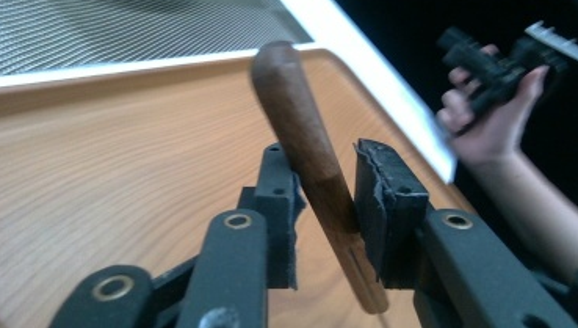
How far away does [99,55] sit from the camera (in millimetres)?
169

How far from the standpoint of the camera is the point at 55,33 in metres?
0.160

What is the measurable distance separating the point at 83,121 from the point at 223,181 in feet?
0.215

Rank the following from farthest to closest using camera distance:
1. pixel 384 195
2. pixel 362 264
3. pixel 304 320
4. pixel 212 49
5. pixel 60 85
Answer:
1. pixel 212 49
2. pixel 304 320
3. pixel 60 85
4. pixel 362 264
5. pixel 384 195

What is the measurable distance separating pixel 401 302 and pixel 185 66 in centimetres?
19.0

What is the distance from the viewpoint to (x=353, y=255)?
0.107 metres

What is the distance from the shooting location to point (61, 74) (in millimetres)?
149

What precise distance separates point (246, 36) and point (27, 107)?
195 mm

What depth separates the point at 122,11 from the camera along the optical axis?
0.659 ft

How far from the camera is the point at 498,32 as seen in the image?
102.6 centimetres

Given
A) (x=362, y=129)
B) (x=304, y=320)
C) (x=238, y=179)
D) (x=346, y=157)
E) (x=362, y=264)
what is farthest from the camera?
(x=362, y=129)

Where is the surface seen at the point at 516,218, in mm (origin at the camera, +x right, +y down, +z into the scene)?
(315, 76, 466)

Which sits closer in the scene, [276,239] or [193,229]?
[276,239]

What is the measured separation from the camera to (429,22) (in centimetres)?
105.9

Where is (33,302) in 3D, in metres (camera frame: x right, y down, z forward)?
(-0.073, 0.040, 0.097)

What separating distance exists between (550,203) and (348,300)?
41.0 cm

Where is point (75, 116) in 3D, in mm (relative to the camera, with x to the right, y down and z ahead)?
(-86, -19, 137)

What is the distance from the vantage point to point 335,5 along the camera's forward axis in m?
0.565

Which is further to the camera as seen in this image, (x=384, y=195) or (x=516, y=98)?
(x=516, y=98)

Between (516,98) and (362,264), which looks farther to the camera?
(516,98)

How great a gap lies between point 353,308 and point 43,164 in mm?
155

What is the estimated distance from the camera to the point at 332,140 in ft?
0.895

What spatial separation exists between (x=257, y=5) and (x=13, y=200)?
297mm
